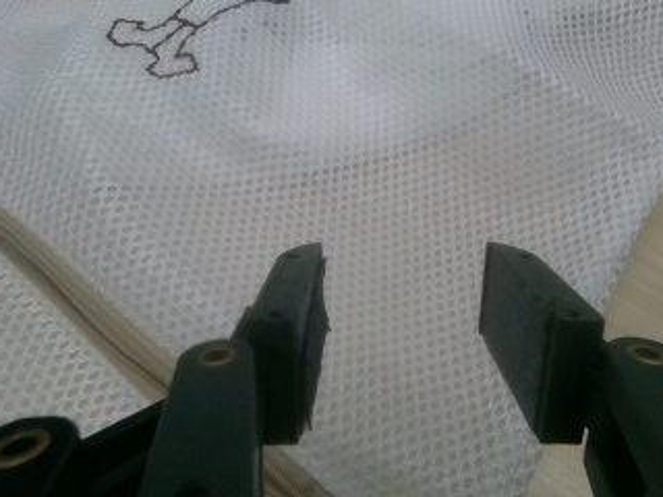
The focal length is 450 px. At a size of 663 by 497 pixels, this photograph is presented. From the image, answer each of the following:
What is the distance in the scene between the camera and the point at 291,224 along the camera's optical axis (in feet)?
0.627

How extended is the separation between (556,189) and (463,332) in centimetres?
8.0

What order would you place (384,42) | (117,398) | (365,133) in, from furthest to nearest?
(384,42) > (365,133) > (117,398)

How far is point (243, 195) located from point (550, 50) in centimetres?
17.4

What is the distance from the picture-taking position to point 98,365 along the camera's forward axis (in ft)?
0.515

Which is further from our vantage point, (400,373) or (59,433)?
(400,373)

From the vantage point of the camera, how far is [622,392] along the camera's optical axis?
2.37 inches

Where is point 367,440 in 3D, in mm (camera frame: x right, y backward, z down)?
(12, -144, 62)

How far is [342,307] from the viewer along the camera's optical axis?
0.559 ft

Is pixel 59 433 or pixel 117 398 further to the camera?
pixel 117 398

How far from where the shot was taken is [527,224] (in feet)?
0.606

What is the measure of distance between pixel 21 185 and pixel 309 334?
173 mm

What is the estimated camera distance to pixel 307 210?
0.194 m

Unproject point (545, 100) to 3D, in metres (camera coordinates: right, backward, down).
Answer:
(0.101, -0.205, -0.070)

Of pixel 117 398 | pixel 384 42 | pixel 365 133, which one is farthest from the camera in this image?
pixel 384 42

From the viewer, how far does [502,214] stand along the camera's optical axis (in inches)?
7.42

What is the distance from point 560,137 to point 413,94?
71 millimetres

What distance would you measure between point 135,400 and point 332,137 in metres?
0.130

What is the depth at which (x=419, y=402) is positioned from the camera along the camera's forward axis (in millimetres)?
149

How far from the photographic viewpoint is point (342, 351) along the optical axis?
0.161 metres

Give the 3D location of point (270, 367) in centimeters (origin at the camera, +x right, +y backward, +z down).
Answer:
(-1.0, -7.5, 2.0)

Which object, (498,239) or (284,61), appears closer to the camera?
(498,239)
